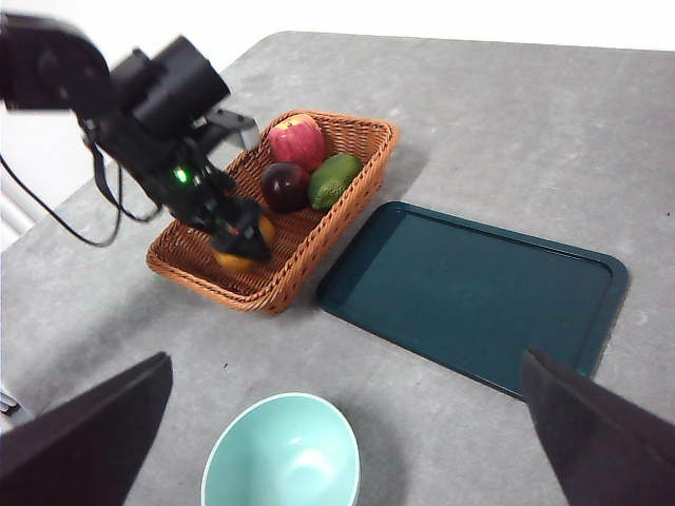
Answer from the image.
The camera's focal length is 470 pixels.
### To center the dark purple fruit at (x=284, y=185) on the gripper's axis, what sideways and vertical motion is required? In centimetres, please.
left 7.1 centimetres / down 5.4 centimetres

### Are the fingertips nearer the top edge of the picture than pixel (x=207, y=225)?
no

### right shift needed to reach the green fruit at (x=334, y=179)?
no

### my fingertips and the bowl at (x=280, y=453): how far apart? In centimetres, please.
31.3 centimetres

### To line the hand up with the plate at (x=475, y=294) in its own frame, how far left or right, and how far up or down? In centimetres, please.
right 12.3 centimetres / down 13.0 centimetres

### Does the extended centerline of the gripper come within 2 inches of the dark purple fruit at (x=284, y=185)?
no

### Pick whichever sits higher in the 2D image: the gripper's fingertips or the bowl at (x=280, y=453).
the gripper's fingertips

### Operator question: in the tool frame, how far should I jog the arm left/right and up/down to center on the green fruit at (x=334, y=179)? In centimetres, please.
left 1.2 centimetres / down 4.5 centimetres

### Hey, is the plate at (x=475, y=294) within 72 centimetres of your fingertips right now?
yes

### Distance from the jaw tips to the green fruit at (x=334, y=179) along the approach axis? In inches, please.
16.7 inches

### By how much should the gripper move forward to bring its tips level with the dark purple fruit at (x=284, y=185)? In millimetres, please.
433 millimetres

